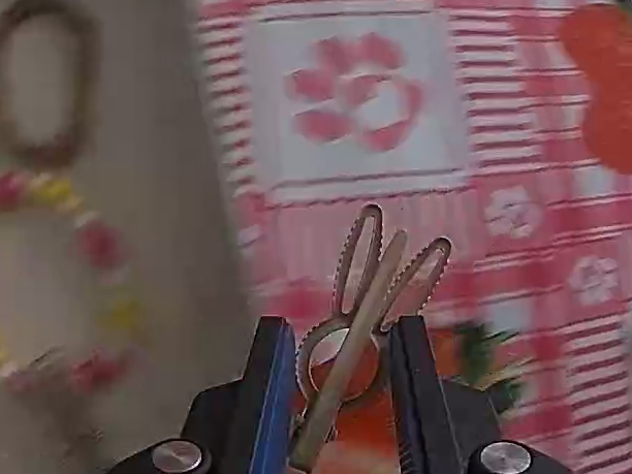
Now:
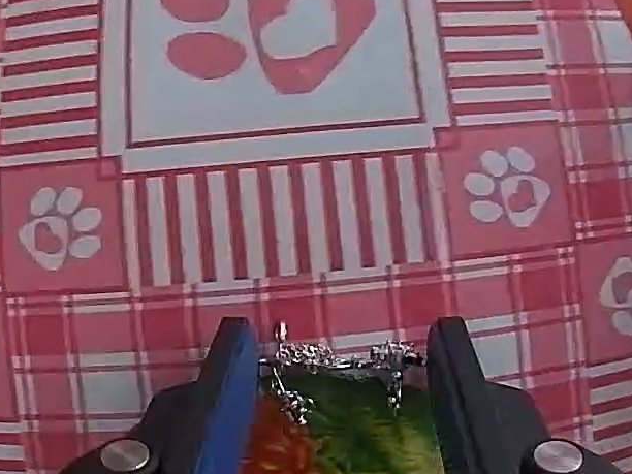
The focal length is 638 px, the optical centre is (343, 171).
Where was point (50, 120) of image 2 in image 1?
out of view
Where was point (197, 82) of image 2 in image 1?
out of view
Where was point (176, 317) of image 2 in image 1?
out of view
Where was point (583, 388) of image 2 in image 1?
out of view
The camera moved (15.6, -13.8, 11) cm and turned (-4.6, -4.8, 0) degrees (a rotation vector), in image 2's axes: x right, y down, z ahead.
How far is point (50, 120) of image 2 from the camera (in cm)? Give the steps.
Match in image 1: out of view, so can't triangulate
Estimated depth ≈ 13.3 cm
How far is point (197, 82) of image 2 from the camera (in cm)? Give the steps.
Match in image 1: out of view, so can't triangulate
Estimated depth ≈ 13.7 cm
